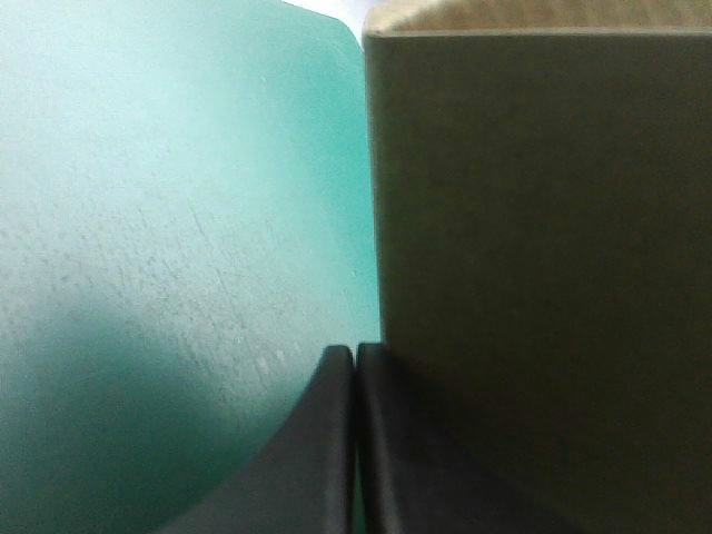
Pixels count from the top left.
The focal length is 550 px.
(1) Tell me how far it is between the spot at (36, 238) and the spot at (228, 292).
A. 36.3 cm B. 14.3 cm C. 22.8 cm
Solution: B
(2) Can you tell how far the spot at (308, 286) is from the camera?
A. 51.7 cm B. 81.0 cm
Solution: A
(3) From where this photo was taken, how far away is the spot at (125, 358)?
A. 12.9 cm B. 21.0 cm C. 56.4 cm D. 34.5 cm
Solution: D
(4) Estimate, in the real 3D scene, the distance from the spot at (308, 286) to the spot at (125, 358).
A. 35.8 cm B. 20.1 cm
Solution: B
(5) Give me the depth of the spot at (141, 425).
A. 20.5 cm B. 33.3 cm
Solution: B
